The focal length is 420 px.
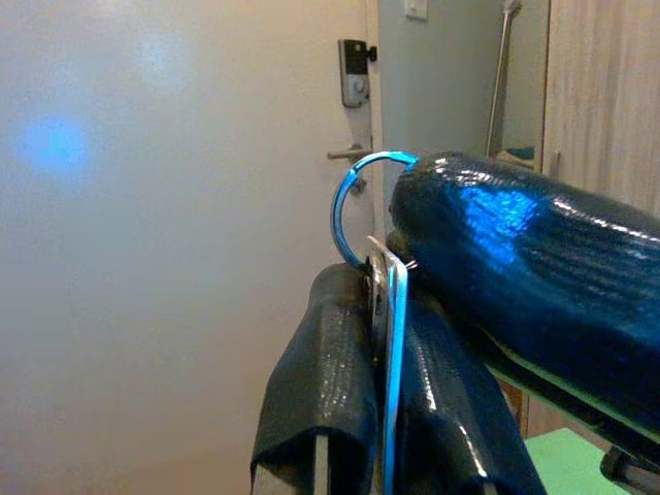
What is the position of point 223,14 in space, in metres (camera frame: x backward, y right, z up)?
(-0.774, -0.204, 0.438)

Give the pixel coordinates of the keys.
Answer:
(389, 339)

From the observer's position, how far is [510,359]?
7.1 centimetres

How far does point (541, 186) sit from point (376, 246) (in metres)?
0.030

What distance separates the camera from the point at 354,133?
0.937 metres

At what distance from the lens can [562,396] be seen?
2.71 inches

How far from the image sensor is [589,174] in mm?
841

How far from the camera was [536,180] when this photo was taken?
69mm

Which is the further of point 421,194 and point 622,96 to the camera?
point 622,96

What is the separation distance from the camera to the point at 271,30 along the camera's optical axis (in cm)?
81.5

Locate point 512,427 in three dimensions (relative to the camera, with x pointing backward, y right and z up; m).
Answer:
(-0.060, 0.026, -0.026)

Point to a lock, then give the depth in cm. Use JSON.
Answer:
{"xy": [353, 72], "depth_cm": 90.2}

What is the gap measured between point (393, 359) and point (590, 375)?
2.9 centimetres

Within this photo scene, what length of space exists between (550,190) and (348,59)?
91.6cm

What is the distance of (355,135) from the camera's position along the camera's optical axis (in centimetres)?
93.9

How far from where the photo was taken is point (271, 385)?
0.225 ft

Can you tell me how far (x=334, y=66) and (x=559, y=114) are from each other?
48.1 cm

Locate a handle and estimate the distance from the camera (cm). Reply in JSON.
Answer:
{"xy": [349, 155], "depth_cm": 92.3}

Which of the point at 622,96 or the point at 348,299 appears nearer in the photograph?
the point at 348,299

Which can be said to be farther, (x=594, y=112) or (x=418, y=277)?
(x=594, y=112)
